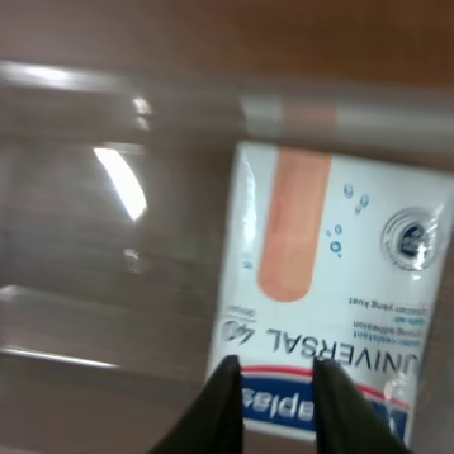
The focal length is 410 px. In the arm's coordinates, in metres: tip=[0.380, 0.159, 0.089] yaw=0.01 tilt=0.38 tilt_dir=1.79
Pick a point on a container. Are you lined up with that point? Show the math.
Container: pixel (56, 265)
Going straight down, the gripper lands at: (300, 310)
Offset right in the picture ~ -0.130 m
Offset up in the picture ~ 0.005 m
Picture right, in the arm's axes = (cos(yaw), sin(yaw)) = (cos(0.01), sin(0.01)) = (1.000, 0.010)
Picture up, in the arm's axes = (-sin(yaw), cos(yaw)) = (-0.010, 1.000)
Move = offset right * picture right + offset up * picture up = -0.130 * (1.000, 0.010) + 0.005 * (-0.010, 1.000) = (-0.130, 0.004) m
New position = tip + move = (0.380, 0.159) + (-0.130, 0.004) = (0.250, 0.163) m
Length of the move = sqrt((-0.130)**2 + 0.004**2) = 0.130 m
Lined up (within 0.02 m)? 0.130 >= 0.02, so no
